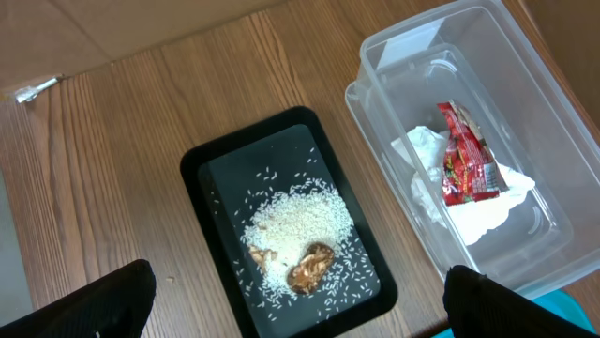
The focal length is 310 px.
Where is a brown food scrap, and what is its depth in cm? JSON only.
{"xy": [305, 276], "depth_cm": 38.0}
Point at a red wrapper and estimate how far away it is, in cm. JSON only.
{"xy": [473, 181], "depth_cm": 35.9}
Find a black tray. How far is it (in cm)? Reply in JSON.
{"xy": [276, 145], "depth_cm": 42.3}
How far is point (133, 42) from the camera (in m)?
0.426
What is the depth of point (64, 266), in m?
0.388
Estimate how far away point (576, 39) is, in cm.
43.7
